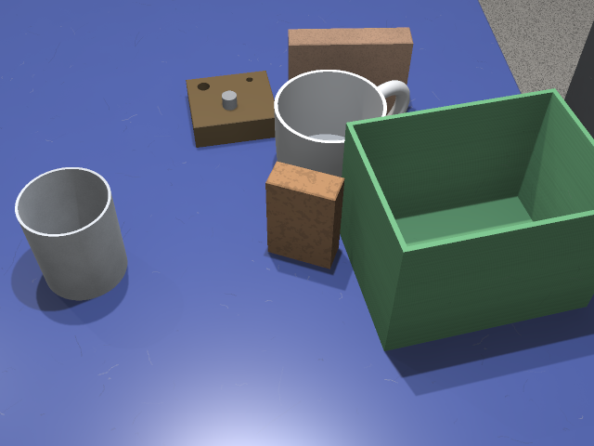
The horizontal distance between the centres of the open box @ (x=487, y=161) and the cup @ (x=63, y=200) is 236 mm.
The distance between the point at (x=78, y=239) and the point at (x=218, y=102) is 177 mm.
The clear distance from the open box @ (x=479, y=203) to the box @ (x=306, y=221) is 4 mm.
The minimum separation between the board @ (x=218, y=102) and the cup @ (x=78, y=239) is 99 mm.
